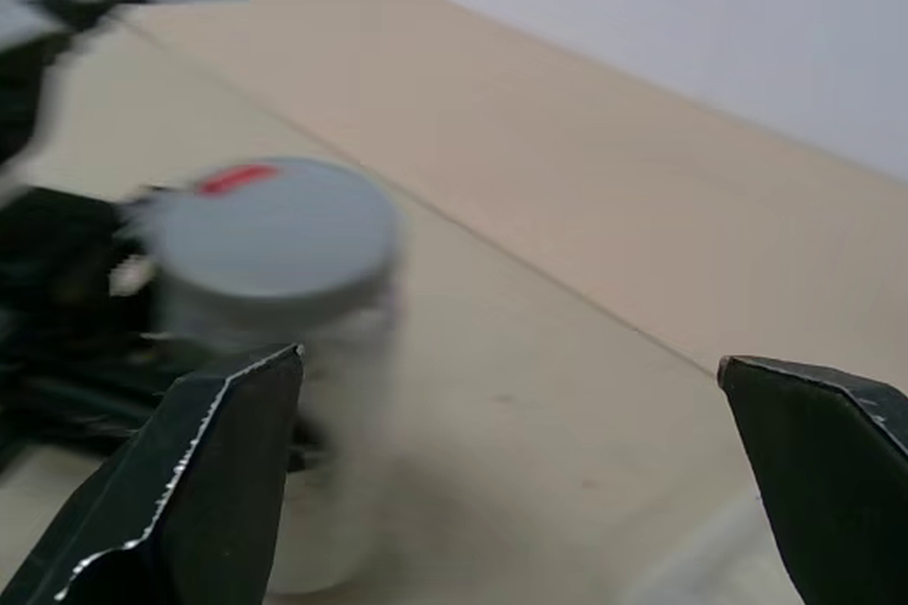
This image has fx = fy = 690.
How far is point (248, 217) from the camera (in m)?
0.148
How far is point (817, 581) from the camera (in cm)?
7.9
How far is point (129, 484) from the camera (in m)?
0.062
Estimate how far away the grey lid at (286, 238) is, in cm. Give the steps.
True size: about 5.0 cm
Opposite edges: (161, 206), (391, 265)
Size in pixels = sqrt((391 - 161)^2 + (265 - 206)^2) = 237 px
Distance from the camera = focal length * true size / size in pixels = 690 * 5.0 / 237 = 14.6 cm
